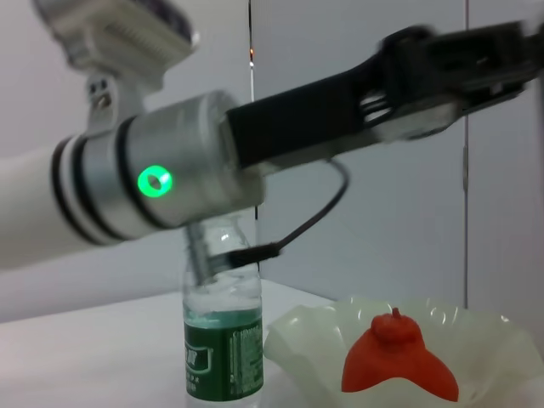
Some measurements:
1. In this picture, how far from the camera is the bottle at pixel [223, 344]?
367 mm
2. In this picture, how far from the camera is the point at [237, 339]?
369 mm
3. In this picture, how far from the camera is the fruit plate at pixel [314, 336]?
480 mm
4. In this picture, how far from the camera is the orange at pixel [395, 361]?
384 mm
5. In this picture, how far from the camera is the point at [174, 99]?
792 mm
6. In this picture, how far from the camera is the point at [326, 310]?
507 mm
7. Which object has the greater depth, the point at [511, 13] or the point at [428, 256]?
the point at [428, 256]
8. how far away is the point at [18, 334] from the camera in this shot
622 mm
